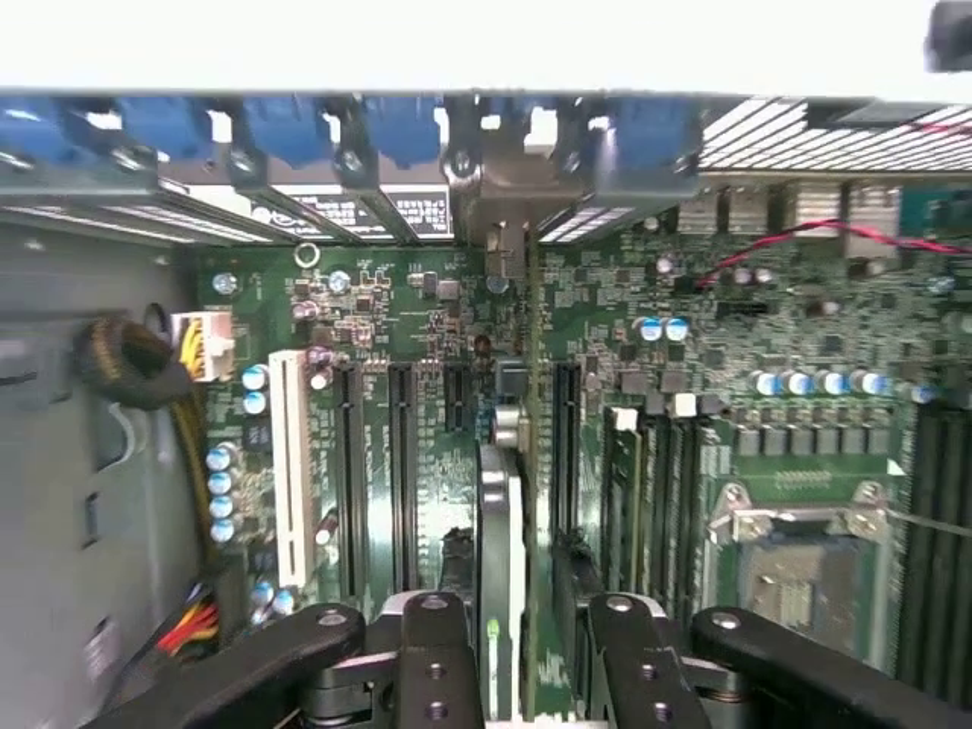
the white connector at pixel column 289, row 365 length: 3 inches
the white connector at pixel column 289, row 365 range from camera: 8 inches
